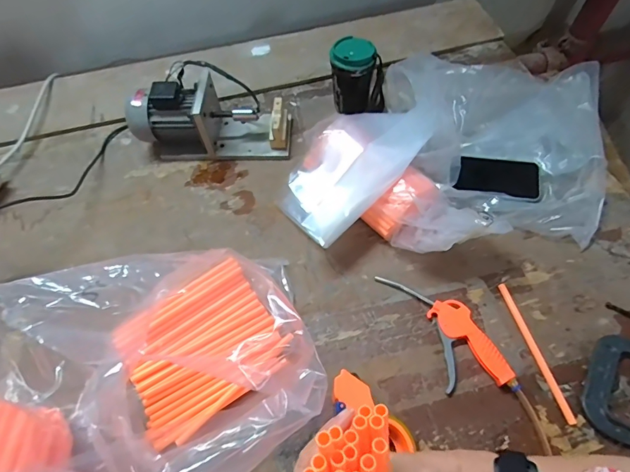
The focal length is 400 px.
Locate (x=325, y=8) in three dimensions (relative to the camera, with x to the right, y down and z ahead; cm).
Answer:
(2.8, -62.3, 110.2)

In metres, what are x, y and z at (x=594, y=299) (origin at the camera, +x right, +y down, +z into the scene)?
(0.427, 0.096, 0.615)

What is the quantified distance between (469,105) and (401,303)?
0.403 metres

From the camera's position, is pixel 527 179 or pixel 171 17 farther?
pixel 171 17

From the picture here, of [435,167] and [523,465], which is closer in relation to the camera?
[523,465]

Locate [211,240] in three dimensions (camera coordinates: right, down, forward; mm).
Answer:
(-182, 8, 707)

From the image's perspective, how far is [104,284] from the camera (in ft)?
1.318

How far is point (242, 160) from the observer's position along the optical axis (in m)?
0.785

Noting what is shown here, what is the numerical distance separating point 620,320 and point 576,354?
0.091m

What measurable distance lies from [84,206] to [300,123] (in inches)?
17.49

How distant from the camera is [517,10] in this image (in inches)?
52.34

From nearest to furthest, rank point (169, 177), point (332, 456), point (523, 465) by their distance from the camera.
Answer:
point (332, 456)
point (523, 465)
point (169, 177)

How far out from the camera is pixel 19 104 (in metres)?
0.864

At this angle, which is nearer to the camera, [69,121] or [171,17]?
[69,121]

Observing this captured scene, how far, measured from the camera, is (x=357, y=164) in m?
0.666

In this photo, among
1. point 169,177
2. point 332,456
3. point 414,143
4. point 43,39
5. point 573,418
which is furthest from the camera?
point 43,39

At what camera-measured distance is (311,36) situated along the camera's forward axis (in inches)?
37.58

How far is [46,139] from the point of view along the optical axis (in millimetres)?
812

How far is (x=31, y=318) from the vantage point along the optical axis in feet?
1.191

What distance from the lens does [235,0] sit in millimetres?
1069

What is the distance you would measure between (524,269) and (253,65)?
0.703 metres

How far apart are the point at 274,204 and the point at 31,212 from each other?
0.452 meters

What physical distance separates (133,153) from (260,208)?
0.981 feet
